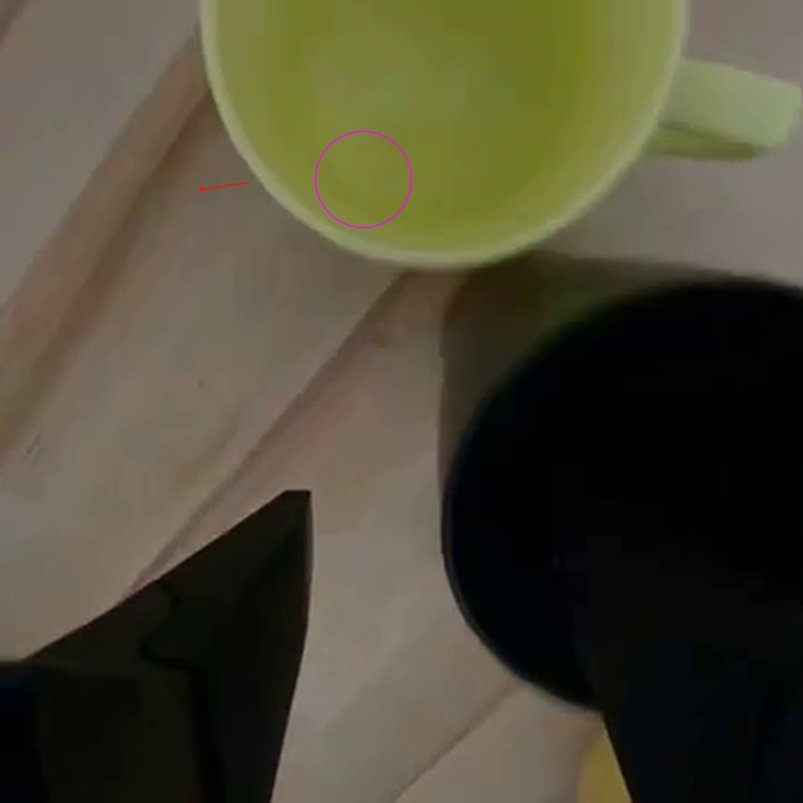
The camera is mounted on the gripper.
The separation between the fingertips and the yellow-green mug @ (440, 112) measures 0.144 meters.
